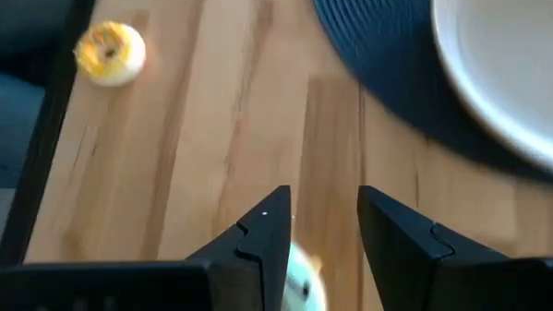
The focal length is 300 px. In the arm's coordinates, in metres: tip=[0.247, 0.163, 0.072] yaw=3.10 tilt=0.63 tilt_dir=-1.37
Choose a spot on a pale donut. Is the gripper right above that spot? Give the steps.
Pale donut: at (303, 283)
Going straight down, the gripper lands at: (340, 207)
Error right in the image: about -0.018 m
Error up in the image: about -0.040 m
Image right, in the arm's axes = (cos(yaw), sin(yaw)) = (cos(3.10), sin(3.10)) = (-0.999, 0.042)
Image up, in the arm's axes = (-sin(yaw), cos(yaw)) = (-0.042, -0.999)
Move = error right * image right + error up * image up = -0.018 * (-0.999, 0.042) + (-0.040) * (-0.042, -0.999) = (0.020, 0.039) m
Goal = tip + move = (0.247, 0.163) + (0.020, 0.039) = (0.267, 0.202) m
Distance to move = sqrt(0.020^2 + 0.039^2) = 0.044 m
Lined up (within 0.02 m)? 0.044 >= 0.02, so no
